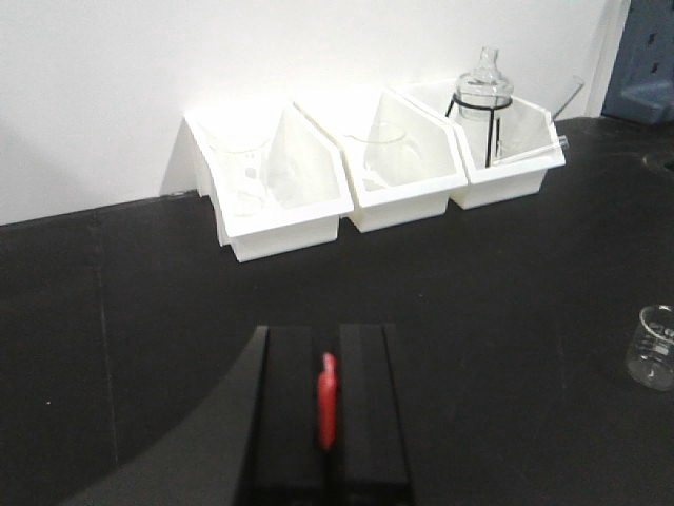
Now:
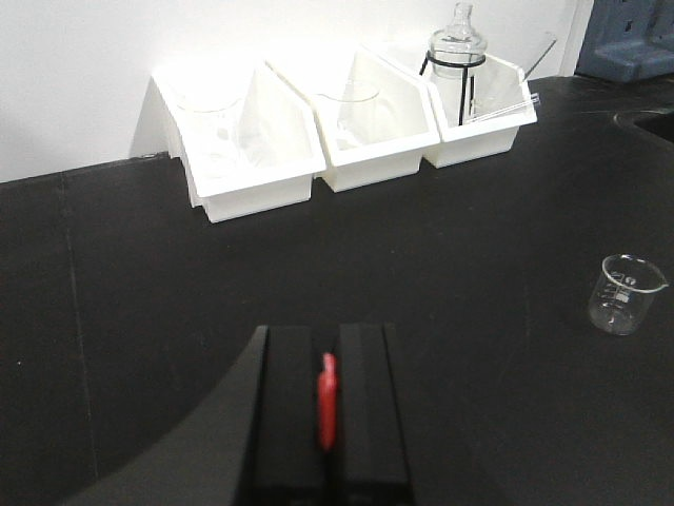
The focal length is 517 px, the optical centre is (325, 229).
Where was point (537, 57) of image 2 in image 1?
[564, 100]
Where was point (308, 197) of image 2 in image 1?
[334, 237]
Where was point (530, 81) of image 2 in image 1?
[556, 123]
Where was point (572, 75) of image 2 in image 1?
[598, 116]
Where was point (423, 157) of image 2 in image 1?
[450, 199]
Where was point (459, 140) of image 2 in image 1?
[486, 182]
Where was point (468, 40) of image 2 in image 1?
[494, 83]
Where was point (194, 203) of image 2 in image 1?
[222, 242]
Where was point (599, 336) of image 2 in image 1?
[639, 391]
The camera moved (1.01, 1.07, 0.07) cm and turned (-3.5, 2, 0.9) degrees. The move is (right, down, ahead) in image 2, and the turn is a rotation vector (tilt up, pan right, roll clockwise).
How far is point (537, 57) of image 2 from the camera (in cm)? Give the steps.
Match in image 1: (564, 100)
Lens distortion: small
Without the rotation = (564, 100) rotated by (3.5, -2, -0.9) degrees = (544, 65)
Shift in y = 65 - 57 = 8 px, too small to triangulate
Depth ≈ 70.4 cm
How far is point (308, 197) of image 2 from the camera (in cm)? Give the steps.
Match in image 1: (334, 237)
Lens distortion: small
Without the rotation = (334, 237) rotated by (3.5, -2, -0.9) degrees = (316, 205)
Shift in x = 316 - 308 = 8 px, too small to triangulate
Depth ≈ 65.2 cm
